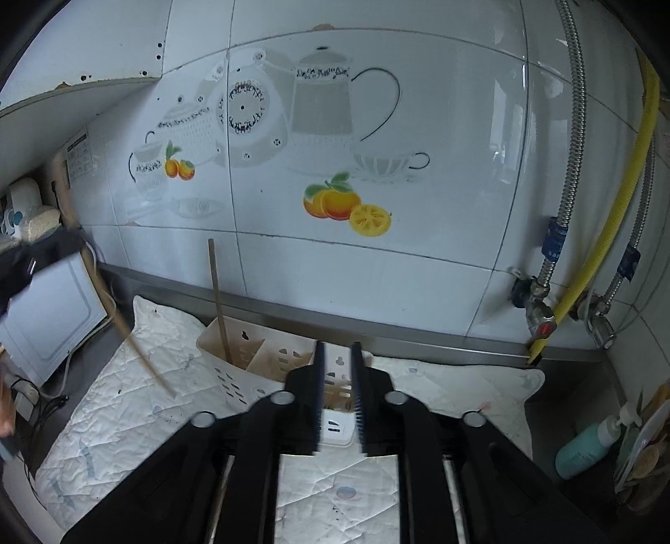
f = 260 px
What depth does the camera see the spot at pixel [506, 314] at in m? Round it. Just the number.
Answer: 0.29
What depth would a depth sensor at the camera report for the spot at pixel [376, 119] in m? Round it. Just the number.
Answer: 0.21
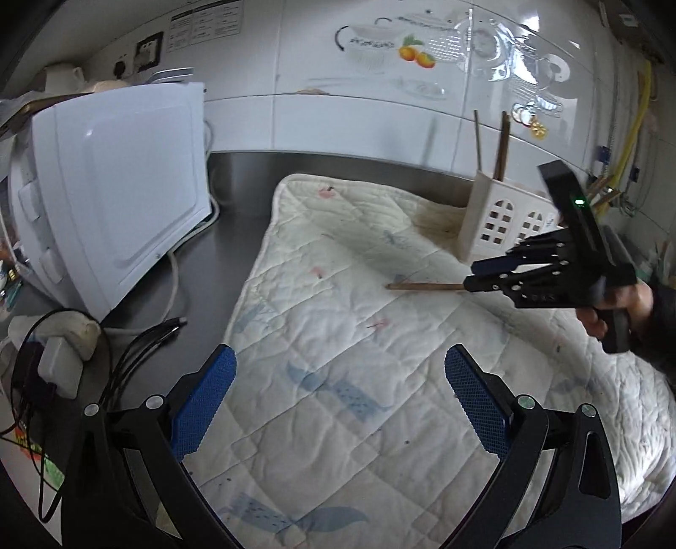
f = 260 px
What depth does the camera see the spot at pixel [217, 83] at in m? Round it. Just the number.
Answer: 0.35
What depth would a depth sensor at the camera report for the spot at pixel [451, 257] in m? Round it. Just the number.
Answer: 0.39
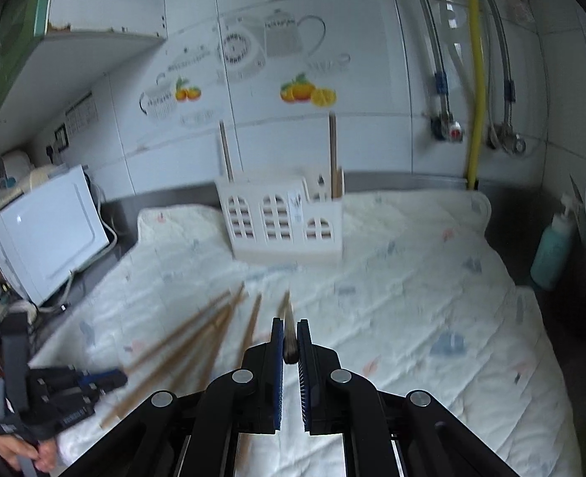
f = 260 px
What depth does the camera see the spot at pixel [289, 259] at in m? Round it. Just the number.
Answer: 0.41
What depth would a depth sensor at the camera report for the spot at pixel [350, 418] in m? Round it. Just the number.
Answer: 0.06
